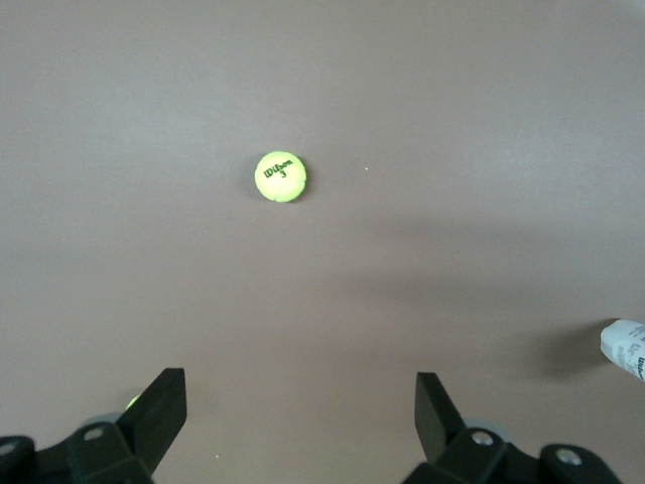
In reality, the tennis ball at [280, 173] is 6.6 centimetres wide.
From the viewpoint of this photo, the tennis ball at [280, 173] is 50.5 centimetres away.
